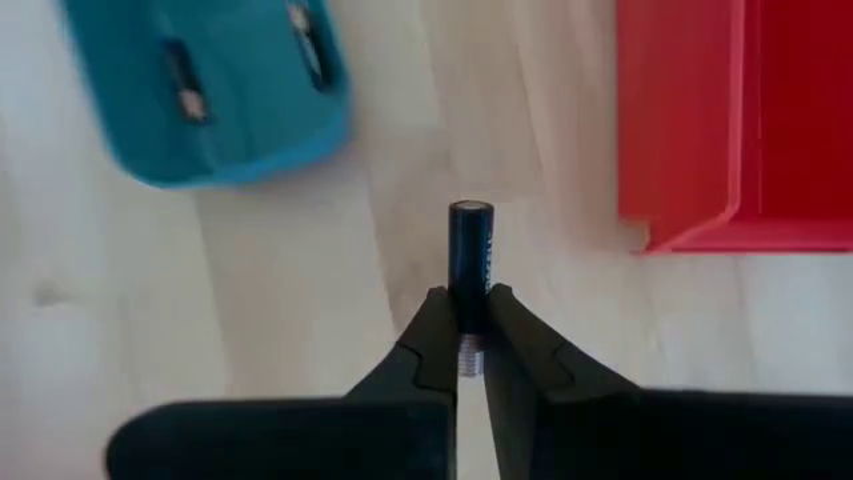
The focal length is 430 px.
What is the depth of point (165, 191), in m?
0.241
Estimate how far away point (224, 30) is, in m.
0.234
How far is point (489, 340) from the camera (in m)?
0.086
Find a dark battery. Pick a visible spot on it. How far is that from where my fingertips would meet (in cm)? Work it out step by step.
Where the fingertips would meet: pixel (467, 312), depth ≈ 10.9 cm
Dark battery: pixel (472, 214), depth ≈ 9.4 cm
Forward = object depth − fingertip depth = 9.4 − 10.9 = -1.5 cm
Right of the fingertips ≈ 0.0 cm
Down from the fingertips ≈ -2.4 cm
Distance = √(forward² + right² + down²) = √((-1.5)² + 0.0² + (-2.4)²) = 2.8 cm
